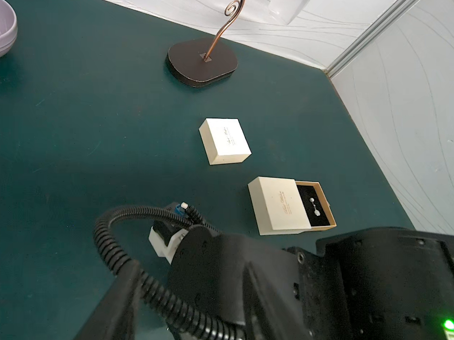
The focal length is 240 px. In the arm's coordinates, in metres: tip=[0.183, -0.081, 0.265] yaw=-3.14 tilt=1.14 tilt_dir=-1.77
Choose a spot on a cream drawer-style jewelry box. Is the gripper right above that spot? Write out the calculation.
Cream drawer-style jewelry box: at (277, 206)
Spot straight below the gripper: (108, 310)
Offset right in the image: about 0.254 m
Offset up in the image: about 0.146 m
Image right, in the arm's axes = (cos(yaw), sin(yaw)) = (cos(-3.14), sin(-3.14)) = (-1.000, -0.002)
Image up, in the arm's axes = (-sin(yaw), cos(yaw)) = (0.002, -1.000)
Move = offset right * image right + offset up * image up = 0.254 * (-1.000, -0.002) + 0.146 * (0.002, -1.000) = (-0.254, -0.147) m
Goal = tip + move = (0.183, -0.081) + (-0.254, -0.147) = (-0.071, -0.228) m
Distance to move = sqrt((-0.254)^2 + (-0.147)^2) = 0.293 m
Lined up (within 0.02 m)? 0.293 >= 0.02, so no
